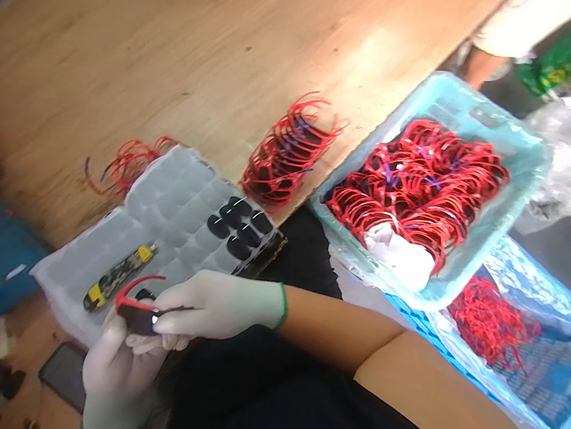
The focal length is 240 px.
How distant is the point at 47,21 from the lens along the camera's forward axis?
0.74 m

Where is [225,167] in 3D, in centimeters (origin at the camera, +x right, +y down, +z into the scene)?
(-16.5, -12.9, 65.3)

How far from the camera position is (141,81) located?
734 mm

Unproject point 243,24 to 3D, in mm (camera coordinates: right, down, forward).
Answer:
(-135, -611, 773)

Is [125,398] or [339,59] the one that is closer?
[125,398]

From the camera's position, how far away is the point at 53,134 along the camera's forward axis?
2.084 ft

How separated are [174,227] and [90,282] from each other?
0.598ft

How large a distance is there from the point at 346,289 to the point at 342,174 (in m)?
0.78

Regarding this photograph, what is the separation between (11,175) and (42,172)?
0.275 ft

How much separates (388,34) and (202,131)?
2.233 ft

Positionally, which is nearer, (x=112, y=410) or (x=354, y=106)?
(x=112, y=410)

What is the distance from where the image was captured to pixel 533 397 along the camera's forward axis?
101.4cm

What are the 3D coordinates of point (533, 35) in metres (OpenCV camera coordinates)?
(0.974, -0.704, 0.941)

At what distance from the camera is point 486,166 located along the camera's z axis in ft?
2.71

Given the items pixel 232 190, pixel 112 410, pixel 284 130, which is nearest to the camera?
pixel 112 410

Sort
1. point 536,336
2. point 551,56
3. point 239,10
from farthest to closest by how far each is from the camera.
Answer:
point 551,56 → point 536,336 → point 239,10

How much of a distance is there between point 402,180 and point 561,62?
166.6 cm

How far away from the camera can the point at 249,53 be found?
750mm

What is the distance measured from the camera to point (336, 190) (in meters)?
0.77

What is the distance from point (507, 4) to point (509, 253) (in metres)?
0.95

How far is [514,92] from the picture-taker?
1520 millimetres

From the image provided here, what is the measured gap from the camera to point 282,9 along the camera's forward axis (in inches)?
31.51

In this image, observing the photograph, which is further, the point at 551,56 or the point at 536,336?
the point at 551,56
